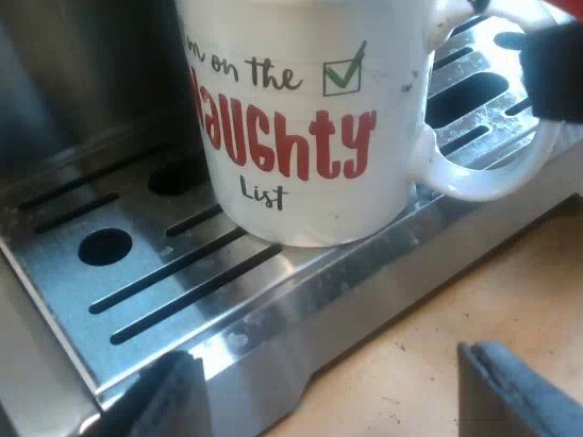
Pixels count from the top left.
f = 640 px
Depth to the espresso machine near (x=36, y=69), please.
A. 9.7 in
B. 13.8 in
A
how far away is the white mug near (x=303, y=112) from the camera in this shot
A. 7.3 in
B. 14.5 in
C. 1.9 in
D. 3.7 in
A
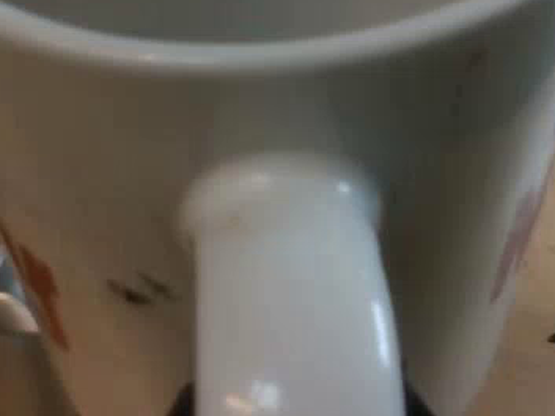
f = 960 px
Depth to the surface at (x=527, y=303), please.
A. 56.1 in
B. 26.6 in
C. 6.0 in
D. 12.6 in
D
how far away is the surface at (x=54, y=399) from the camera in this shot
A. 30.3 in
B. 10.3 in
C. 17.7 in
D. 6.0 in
B
